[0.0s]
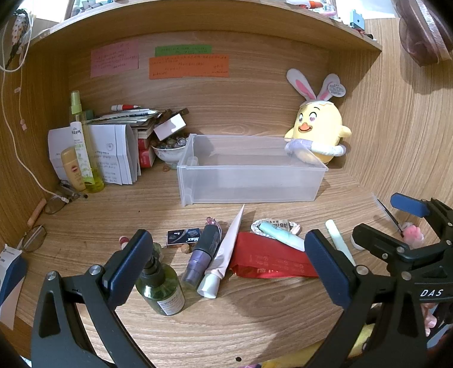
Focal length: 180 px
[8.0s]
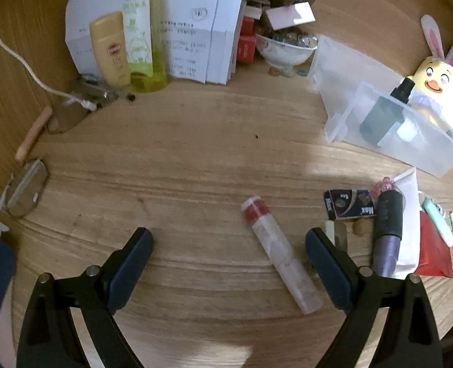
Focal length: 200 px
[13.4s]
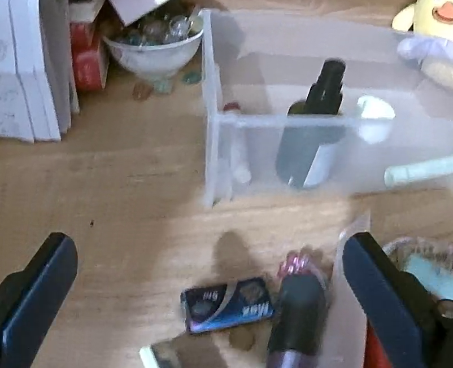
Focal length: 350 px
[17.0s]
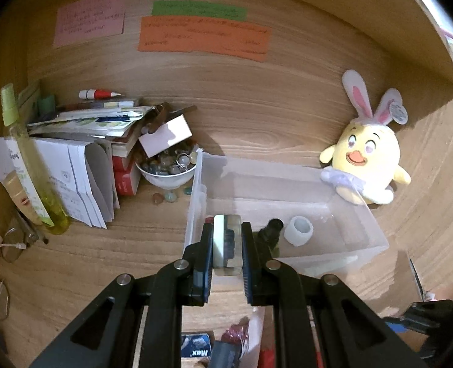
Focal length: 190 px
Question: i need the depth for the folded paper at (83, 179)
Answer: About 16.2 centimetres from the camera.

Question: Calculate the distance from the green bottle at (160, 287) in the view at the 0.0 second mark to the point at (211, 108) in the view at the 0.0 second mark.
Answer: It comes to 43.9 centimetres.

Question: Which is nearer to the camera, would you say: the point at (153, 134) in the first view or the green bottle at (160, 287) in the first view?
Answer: It's the green bottle at (160, 287) in the first view.

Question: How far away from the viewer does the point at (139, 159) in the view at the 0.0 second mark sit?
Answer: Maybe 35.9 centimetres.

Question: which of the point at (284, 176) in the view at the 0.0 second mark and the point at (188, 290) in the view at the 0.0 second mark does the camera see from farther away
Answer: I'd go with the point at (284, 176) in the view at the 0.0 second mark.

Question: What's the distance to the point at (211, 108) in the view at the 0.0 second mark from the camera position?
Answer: Its depth is about 45.9 centimetres.

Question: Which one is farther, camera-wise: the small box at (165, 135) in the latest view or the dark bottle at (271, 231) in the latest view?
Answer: I'd go with the small box.

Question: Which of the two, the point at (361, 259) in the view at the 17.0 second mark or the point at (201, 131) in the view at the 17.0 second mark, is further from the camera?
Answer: Probably the point at (201, 131) in the view at the 17.0 second mark.

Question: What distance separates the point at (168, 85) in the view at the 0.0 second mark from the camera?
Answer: Approximately 39.5 centimetres.

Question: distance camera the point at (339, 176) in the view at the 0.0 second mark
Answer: It's about 42.2 centimetres away.

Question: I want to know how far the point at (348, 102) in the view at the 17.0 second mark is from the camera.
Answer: The camera is 32.1 centimetres from the point at (348, 102) in the view at the 17.0 second mark.

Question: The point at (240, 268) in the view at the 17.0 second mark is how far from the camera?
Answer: The depth is 9.7 centimetres.

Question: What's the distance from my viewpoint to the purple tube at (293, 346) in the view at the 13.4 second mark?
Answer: Around 15.3 centimetres.

